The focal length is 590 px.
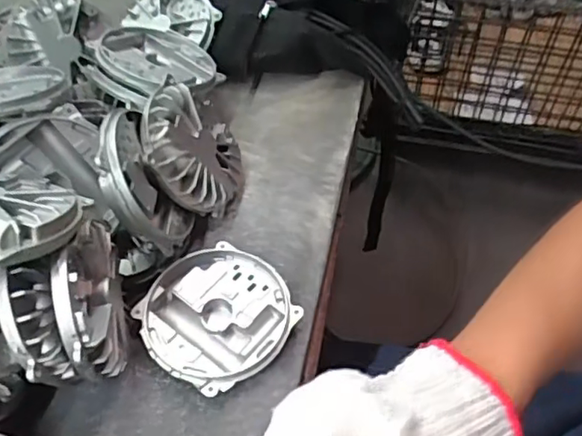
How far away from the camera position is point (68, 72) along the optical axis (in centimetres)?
59.1

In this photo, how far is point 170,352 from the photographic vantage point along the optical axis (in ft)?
1.40

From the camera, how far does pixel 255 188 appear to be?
548 mm

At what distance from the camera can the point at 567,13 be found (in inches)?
49.51

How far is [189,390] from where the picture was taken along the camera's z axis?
424 millimetres

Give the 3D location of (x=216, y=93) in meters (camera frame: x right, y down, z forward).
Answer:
(-0.077, -0.128, 0.611)

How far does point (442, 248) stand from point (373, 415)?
1.60m

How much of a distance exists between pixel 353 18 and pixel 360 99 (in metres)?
0.11

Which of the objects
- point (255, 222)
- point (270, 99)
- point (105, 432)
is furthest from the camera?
point (270, 99)

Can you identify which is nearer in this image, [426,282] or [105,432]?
[105,432]

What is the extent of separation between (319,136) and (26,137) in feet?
0.88

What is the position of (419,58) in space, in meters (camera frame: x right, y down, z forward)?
(0.321, -0.398, 1.478)

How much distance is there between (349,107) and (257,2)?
14.2 cm

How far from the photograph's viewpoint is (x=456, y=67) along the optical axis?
57.87 inches

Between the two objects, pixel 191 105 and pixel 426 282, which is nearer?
pixel 191 105

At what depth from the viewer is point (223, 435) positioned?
1.337 ft

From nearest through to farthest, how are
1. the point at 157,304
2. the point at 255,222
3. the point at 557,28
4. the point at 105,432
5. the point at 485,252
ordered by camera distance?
the point at 105,432
the point at 157,304
the point at 255,222
the point at 557,28
the point at 485,252

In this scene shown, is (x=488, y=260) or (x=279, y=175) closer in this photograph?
(x=279, y=175)

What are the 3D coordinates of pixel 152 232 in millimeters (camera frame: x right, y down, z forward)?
(-102, 11, 432)

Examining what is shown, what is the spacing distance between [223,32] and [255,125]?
11.2cm

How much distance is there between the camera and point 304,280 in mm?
483

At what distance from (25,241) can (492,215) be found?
1.60 m

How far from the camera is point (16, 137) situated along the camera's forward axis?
1.424ft
